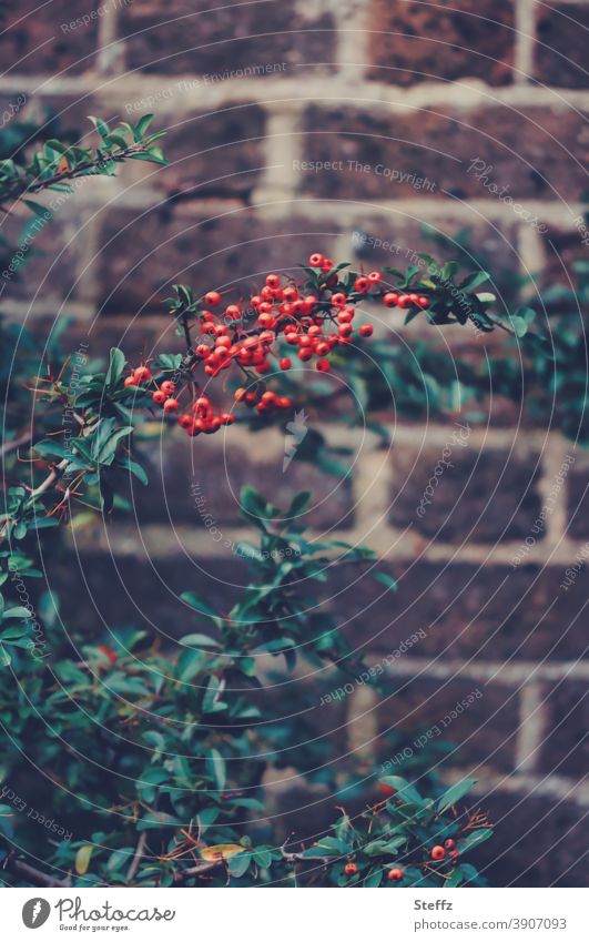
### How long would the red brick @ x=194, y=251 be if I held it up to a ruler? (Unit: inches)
It's about 7.9 in long.

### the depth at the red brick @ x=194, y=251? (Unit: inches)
Roughly 45.0 in.

